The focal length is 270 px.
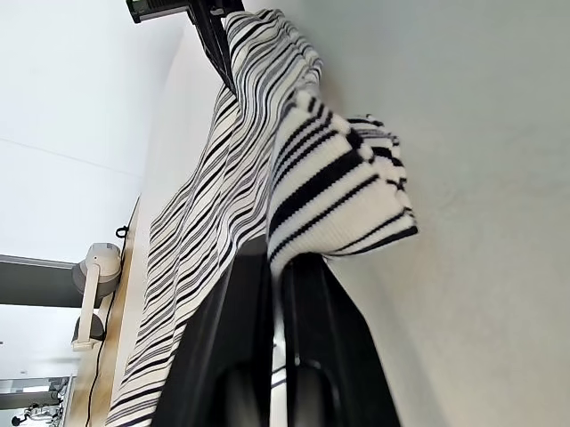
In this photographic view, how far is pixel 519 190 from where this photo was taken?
0.296 feet

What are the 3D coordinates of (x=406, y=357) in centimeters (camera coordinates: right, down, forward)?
(4.7, 5.1, 10.6)

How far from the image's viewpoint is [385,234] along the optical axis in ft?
0.23

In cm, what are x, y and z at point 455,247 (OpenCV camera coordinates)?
(6.3, 0.7, 10.0)

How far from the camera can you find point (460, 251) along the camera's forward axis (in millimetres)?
99

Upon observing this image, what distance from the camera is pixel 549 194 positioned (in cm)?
8.5

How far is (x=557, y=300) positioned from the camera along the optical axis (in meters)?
0.08

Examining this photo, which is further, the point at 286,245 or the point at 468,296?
the point at 468,296

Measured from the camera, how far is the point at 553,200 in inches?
3.29

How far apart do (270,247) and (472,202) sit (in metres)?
0.08

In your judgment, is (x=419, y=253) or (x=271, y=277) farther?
(x=419, y=253)

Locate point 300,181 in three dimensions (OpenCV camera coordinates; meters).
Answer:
(0.004, -0.012, 0.067)

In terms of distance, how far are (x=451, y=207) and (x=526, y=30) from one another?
7.3 centimetres

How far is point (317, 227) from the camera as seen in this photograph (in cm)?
6.7

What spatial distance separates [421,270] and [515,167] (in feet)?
0.16

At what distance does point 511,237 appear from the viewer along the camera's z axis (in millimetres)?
90

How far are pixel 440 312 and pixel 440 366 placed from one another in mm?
19

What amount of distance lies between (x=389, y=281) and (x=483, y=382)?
0.144 ft

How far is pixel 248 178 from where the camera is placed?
193 mm

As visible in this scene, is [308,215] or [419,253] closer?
[308,215]

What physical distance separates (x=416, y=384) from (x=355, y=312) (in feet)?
0.22
